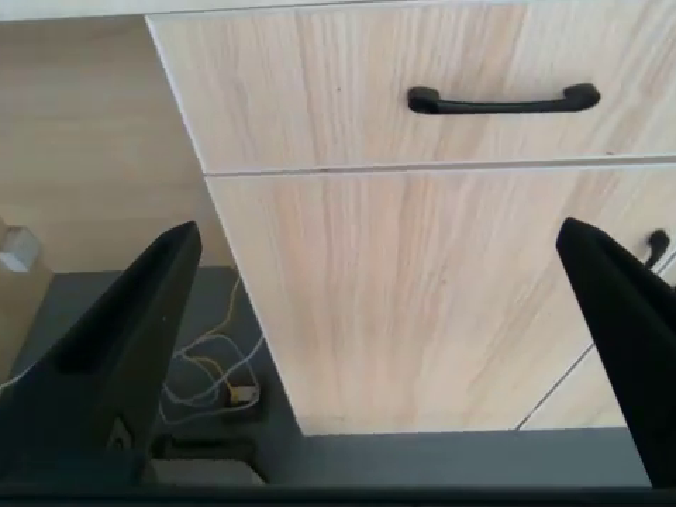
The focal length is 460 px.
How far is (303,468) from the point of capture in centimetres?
93.7

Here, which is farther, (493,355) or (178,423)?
(178,423)

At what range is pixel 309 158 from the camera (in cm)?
35.0

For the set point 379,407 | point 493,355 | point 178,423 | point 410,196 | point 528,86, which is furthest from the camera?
point 178,423

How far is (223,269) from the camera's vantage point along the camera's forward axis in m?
1.179

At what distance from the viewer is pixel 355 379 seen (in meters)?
0.701

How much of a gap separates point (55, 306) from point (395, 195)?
1.069 m

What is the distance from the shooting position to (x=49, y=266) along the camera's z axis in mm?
1129

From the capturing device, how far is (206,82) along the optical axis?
0.962ft

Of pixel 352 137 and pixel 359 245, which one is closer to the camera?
pixel 352 137

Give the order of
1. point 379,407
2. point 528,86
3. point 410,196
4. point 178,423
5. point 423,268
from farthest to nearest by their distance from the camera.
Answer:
1. point 178,423
2. point 379,407
3. point 423,268
4. point 410,196
5. point 528,86

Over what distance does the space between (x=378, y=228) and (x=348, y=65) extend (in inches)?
6.40

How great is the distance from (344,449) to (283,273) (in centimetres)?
59.6

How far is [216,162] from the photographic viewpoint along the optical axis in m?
0.346

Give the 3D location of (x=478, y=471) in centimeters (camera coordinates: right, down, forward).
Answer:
(27.7, 43.1, 89.3)

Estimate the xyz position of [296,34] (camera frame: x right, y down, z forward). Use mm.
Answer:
(-25, -134, 278)

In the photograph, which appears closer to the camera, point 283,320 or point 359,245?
point 359,245

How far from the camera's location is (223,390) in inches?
41.08

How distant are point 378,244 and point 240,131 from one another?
175 millimetres

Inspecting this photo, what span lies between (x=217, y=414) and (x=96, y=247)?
47.5 centimetres

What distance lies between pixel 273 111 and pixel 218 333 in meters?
0.873

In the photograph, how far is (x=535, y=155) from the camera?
35.0 centimetres

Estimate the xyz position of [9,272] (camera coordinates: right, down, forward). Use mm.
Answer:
(-818, 47, 1145)
